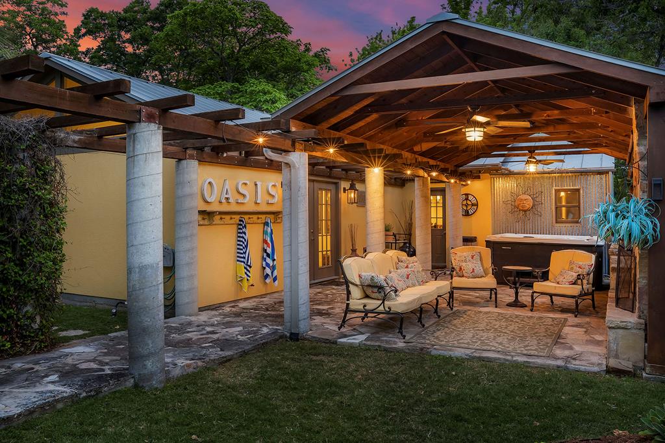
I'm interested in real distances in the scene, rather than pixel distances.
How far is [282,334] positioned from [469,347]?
226 cm

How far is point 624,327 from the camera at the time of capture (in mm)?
5027

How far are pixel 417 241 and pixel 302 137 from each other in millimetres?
6199

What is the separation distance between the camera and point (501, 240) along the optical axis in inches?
437

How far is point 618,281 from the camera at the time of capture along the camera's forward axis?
6180 millimetres

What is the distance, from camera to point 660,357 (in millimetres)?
4824

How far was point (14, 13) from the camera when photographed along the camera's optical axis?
18.4 metres

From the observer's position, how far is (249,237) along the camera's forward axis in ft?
30.9

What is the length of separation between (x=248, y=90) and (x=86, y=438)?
18.1 meters

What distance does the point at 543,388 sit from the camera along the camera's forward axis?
4.68m

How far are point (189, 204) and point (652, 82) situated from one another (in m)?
6.00

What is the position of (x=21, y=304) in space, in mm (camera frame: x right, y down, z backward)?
(-3255, 871, -5523)

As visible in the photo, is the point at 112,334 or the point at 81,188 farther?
the point at 81,188

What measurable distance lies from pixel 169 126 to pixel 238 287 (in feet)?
15.2

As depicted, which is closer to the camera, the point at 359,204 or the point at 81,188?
the point at 81,188

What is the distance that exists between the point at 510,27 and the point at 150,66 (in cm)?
1618

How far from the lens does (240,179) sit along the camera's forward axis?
357 inches

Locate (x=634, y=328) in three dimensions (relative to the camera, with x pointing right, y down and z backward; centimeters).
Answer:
(286, 102, -500)

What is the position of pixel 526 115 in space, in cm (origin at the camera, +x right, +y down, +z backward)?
(284, -155, -769)

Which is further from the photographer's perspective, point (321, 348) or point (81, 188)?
point (81, 188)

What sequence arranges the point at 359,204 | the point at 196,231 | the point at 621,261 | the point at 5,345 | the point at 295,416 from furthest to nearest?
the point at 359,204
the point at 196,231
the point at 621,261
the point at 5,345
the point at 295,416

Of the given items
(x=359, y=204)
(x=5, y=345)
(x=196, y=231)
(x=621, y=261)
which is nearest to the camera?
(x=5, y=345)

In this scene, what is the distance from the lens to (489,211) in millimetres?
14148
